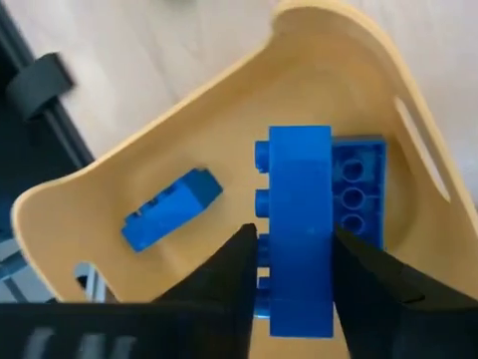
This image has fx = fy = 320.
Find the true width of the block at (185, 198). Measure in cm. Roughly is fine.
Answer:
2
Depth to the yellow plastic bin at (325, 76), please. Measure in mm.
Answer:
176
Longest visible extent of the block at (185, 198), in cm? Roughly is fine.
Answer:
7
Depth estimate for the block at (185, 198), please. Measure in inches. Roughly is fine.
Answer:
8
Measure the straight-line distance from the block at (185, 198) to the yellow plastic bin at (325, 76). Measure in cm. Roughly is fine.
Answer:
11
